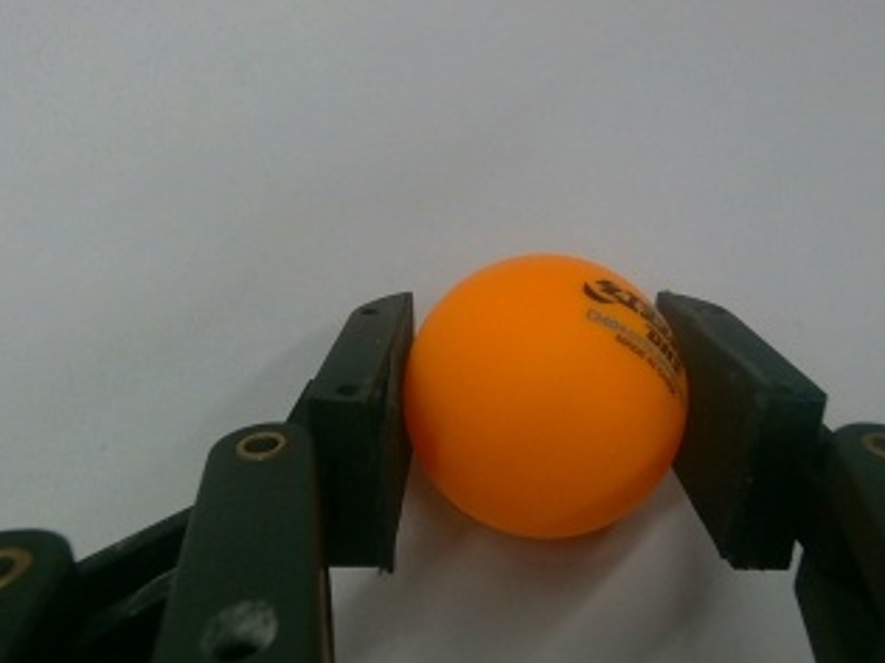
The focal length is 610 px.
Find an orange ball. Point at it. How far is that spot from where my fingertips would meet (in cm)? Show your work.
Where the fingertips would meet: at (526, 348), depth ≈ 11.2 cm
Orange ball: at (543, 369), depth ≈ 6.5 cm
Ahead = object depth - fingertip depth = 6.5 - 11.2 = -4.7 cm
Right of the fingertips ≈ -0.2 cm
Down from the fingertips ≈ 0.1 cm
Total distance = sqrt(ahead^2 + right^2 + down^2) = sqrt((-4.7)^2 + (-0.2)^2 + 0.1^2) = 4.7 cm
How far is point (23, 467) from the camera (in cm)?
10.6
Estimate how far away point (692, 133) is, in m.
0.143
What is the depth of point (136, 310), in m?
0.121
